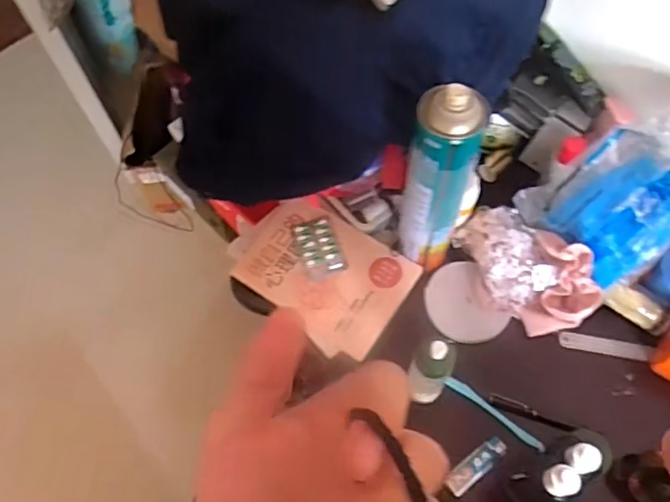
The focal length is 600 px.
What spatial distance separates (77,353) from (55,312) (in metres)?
0.21

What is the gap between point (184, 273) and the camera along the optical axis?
8.400 ft

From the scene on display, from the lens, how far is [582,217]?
70.3 cm

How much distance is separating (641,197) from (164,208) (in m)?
1.35

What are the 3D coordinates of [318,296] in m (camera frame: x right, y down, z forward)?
(-0.022, 0.059, 0.774)

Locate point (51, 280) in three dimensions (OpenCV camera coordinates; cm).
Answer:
(-111.5, 11.6, 231.6)

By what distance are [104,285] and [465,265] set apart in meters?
1.95

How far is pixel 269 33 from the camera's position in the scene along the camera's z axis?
2.222 ft

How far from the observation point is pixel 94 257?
234.2 cm

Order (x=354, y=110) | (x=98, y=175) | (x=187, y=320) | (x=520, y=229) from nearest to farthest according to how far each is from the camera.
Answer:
(x=354, y=110) → (x=520, y=229) → (x=98, y=175) → (x=187, y=320)

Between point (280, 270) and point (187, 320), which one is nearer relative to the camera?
point (280, 270)

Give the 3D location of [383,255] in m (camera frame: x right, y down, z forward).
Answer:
(0.062, 0.006, 0.777)

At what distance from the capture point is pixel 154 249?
8.068 ft

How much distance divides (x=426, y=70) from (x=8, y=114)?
1998 millimetres

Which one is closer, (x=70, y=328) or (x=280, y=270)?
(x=280, y=270)

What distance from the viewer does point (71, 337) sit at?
2324 mm

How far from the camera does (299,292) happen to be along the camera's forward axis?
77.7 cm

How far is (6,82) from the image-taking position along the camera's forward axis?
6.908 feet

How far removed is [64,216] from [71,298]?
326 mm

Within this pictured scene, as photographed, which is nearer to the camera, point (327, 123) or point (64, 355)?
point (327, 123)

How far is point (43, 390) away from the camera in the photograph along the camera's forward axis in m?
2.29

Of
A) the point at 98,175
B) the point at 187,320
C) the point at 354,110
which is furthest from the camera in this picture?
the point at 187,320

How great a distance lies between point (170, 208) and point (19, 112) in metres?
0.89
